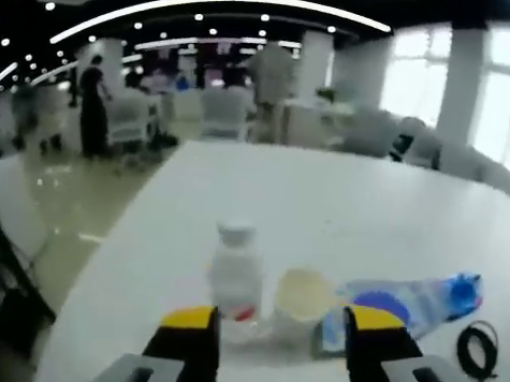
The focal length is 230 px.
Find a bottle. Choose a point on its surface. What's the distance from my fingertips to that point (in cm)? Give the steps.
Where the fingertips would meet: pixel (274, 302), depth: about 12.4 cm
Bottle: pixel (234, 274), depth: about 18.3 cm
Ahead = object depth - fingertip depth = 18.3 - 12.4 = 5.9 cm
Right of the fingertips: about -3.4 cm
Down from the fingertips: about -0.1 cm
Straight-line distance = sqrt(ahead^2 + right^2 + down^2) = sqrt(5.9^2 + (-3.4)^2 + (-0.1)^2) = 6.8 cm
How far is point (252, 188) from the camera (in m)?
0.595
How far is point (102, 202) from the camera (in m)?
1.825
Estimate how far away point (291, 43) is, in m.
4.162
